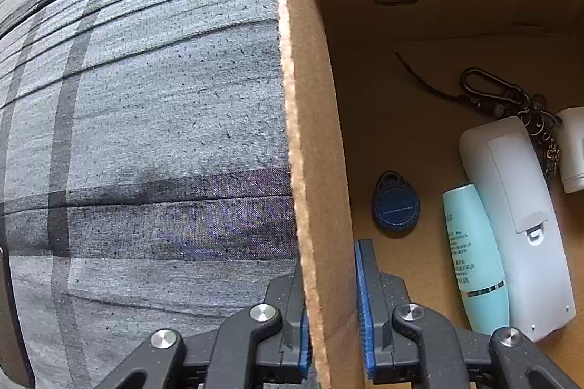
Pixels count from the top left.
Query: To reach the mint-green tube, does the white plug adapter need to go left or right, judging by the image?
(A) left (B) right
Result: (A) left
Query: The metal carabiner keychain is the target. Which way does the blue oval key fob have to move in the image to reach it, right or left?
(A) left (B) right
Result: (B) right
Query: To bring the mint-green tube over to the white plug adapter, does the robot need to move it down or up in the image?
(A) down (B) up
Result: (B) up
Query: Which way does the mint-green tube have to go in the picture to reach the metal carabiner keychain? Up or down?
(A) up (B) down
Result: (A) up
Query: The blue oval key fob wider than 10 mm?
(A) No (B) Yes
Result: (B) Yes
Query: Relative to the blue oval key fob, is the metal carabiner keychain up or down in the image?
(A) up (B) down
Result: (A) up
